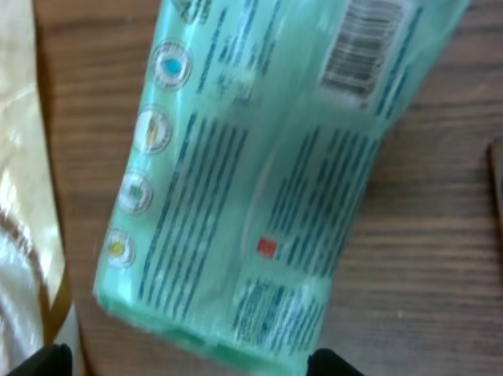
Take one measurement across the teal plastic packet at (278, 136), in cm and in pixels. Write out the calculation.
Real size ≈ 6.7 cm
Edges: (145, 77), (366, 176)
Size in the image = √((366 - 145)² + (176 - 77)²) = 242 px
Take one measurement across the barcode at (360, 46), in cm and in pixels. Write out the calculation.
Real size ≈ 1.3 cm
Edges: (336, 37), (386, 56)
Size in the image = √((386 - 336)² + (56 - 37)²) = 53 px
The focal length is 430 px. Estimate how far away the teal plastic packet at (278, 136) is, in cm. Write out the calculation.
Depth = focal length · real size / size in the image = 430 · 6.7 / 242 = 11.9 cm
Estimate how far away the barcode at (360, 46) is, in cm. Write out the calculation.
Depth = focal length · real size / size in the image = 430 · 1.3 / 53 = 10.5 cm
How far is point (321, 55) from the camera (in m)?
0.111
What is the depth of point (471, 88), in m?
0.121
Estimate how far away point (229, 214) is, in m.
0.125
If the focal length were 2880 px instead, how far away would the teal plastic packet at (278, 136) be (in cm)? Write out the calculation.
Depth = focal length · real size / size in the image = 2880 · 6.7 / 242 = 79.7 cm
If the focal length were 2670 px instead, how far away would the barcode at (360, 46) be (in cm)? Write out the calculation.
Depth = focal length · real size / size in the image = 2670 · 1.3 / 53 = 65.5 cm
